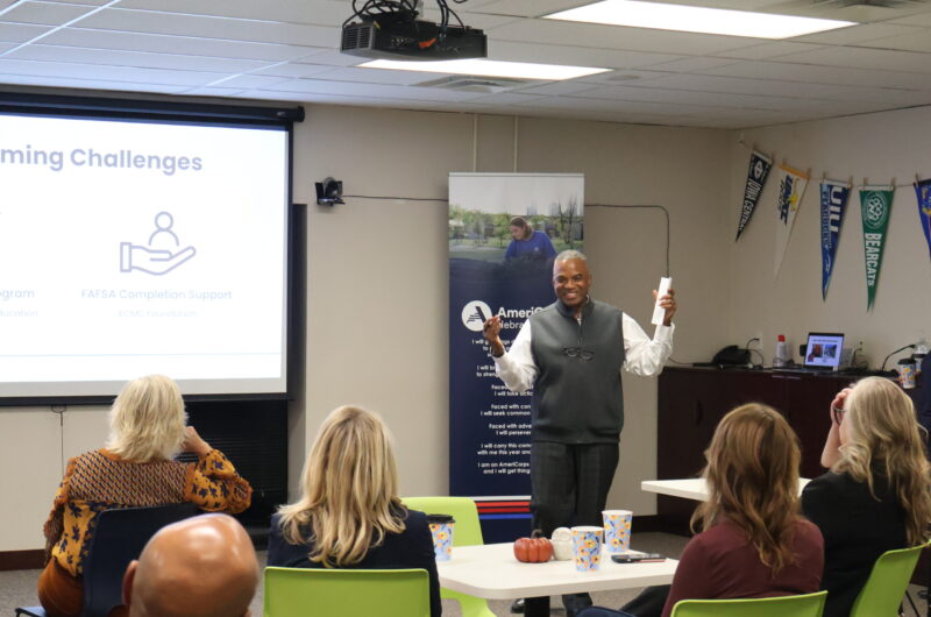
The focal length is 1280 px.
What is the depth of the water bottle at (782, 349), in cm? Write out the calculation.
Endpoints: (783, 334), (777, 367)
Real size ≈ 22.2 cm
Size in the image = sqrt((783 - 777)^2 + (367 - 334)^2) = 34 px
Distance from the camera = focal length * real size / size in the image = 1280 * 22.2 / 34 = 835.8 cm
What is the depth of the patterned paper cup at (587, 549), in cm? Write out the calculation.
Endpoints: (587, 526), (587, 571)
Real size ≈ 13.0 cm
Size in the image = 571 - 526 = 45 px
Distance from the camera = focal length * real size / size in the image = 1280 * 13.0 / 45 = 369.8 cm
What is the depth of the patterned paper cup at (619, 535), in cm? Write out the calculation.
Endpoints: (616, 509), (616, 554)
Real size ≈ 13.8 cm
Size in the image = 554 - 509 = 45 px
Distance from the camera = focal length * real size / size in the image = 1280 * 13.8 / 45 = 392.5 cm
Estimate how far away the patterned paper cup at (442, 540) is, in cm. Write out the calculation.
Endpoints: (437, 513), (447, 560)
Real size ≈ 14.0 cm
Size in the image = sqrt((447 - 437)^2 + (560 - 513)^2) = 48 px
Distance from the camera = focal length * real size / size in the image = 1280 * 14.0 / 48 = 373.3 cm
